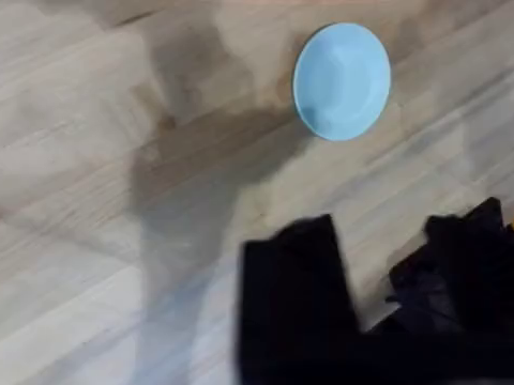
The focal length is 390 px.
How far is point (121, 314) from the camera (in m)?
0.372
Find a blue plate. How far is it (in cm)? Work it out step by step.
Location: (343, 73)
Endpoints: (341, 24), (341, 140)
Apparent size = 140 − 24 = 116 px
Physical size ≈ 11.3 cm
Distance = focal length × physical size ÷ apparent size = 390 × 11.3 ÷ 116 = 38.0 cm
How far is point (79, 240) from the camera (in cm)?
33.6
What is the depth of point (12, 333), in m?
0.334
